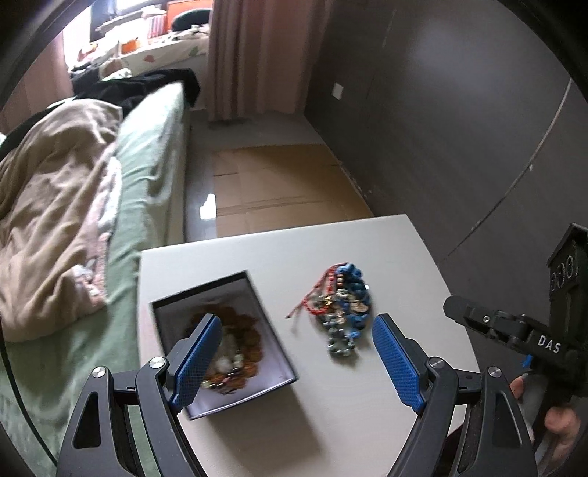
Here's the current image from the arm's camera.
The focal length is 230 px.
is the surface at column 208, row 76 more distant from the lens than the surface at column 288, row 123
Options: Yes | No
No
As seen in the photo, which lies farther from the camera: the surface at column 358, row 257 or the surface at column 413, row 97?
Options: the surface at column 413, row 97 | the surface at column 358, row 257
the surface at column 413, row 97
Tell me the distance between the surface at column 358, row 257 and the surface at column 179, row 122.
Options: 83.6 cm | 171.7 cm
83.6 cm
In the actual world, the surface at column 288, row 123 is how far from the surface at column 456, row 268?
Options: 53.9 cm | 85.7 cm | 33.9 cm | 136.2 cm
136.2 cm
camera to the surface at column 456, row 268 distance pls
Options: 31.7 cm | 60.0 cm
60.0 cm
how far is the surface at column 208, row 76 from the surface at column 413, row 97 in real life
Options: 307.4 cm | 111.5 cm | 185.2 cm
111.5 cm
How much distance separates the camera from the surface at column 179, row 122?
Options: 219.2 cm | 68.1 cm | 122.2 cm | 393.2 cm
68.1 cm
